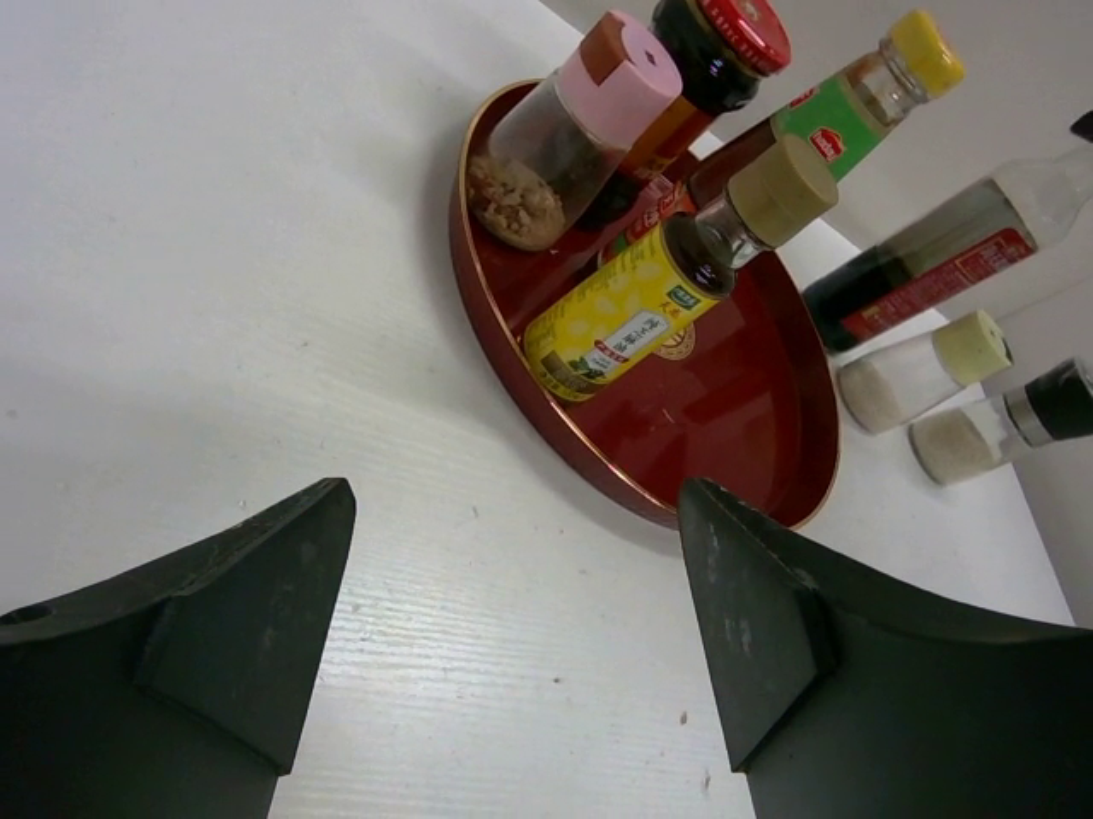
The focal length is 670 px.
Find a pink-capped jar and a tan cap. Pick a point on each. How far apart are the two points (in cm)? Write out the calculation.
Pink-capped jar: at (552, 154), depth: about 30.8 cm
Tan cap: at (788, 188), depth: about 21.0 cm
Offset in the image plane: about 8.7 cm
Depth offset = 30.8 - 21.0 = 9.8 cm
Total distance = sqrt(offset in the image plane^2 + depth offset^2) = sqrt(8.7^2 + 9.8^2) = 13.1 cm
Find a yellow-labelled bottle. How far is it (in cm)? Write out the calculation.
Position in the image: (677, 272)
Edge pixels: (536, 377), (823, 162)
Size in pixels = sqrt((823 - 536)^2 + (377 - 162)^2) = 359 px
Physical size: about 13.8 cm
Depth = focal length * physical size / size in pixels = 670 * 13.8 / 359 = 25.8 cm
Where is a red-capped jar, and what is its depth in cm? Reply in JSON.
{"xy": [726, 43], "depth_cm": 30.1}
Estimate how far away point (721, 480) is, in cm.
37.4
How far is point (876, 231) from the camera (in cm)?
73.2
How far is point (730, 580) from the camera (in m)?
0.11
